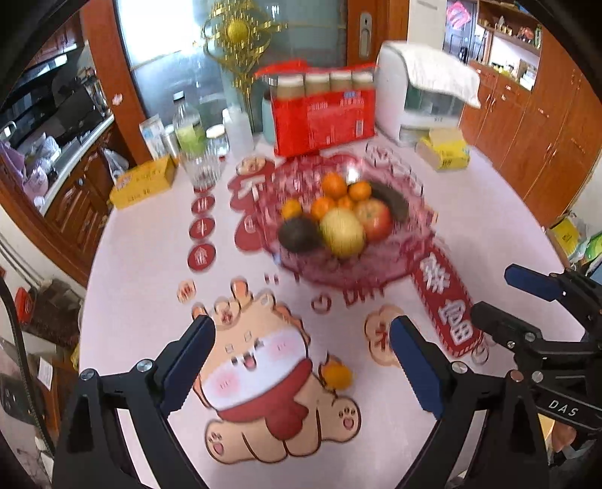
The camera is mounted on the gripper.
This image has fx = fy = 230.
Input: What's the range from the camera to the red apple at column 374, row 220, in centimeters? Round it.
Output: 33cm.
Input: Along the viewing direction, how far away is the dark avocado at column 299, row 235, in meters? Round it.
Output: 0.30m.
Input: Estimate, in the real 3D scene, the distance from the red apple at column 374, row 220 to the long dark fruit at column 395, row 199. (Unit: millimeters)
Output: 56mm.
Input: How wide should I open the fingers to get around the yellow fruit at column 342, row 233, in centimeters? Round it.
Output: 6cm.
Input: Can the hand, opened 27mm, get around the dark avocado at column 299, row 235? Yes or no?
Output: No.
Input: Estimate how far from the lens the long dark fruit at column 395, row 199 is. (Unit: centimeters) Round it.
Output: 34cm.
